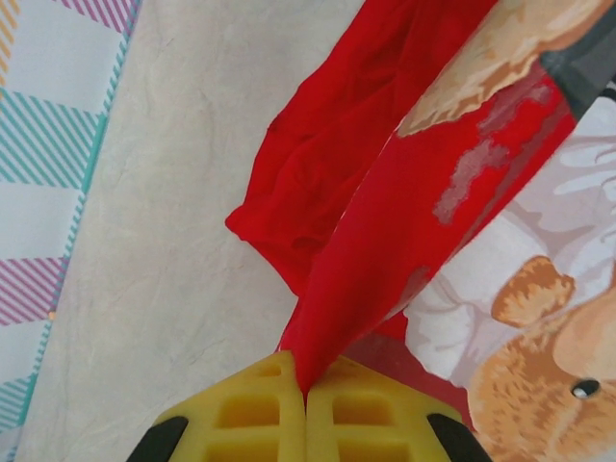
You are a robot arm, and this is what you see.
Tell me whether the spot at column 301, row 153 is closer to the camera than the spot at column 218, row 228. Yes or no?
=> Yes
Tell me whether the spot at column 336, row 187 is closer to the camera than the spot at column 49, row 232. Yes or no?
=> Yes
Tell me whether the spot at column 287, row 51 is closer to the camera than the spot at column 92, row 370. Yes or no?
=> Yes
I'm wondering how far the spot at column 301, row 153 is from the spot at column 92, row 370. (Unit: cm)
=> It comes to 33.3 centimetres.
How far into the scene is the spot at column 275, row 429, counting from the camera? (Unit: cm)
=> About 6.2 centimetres.
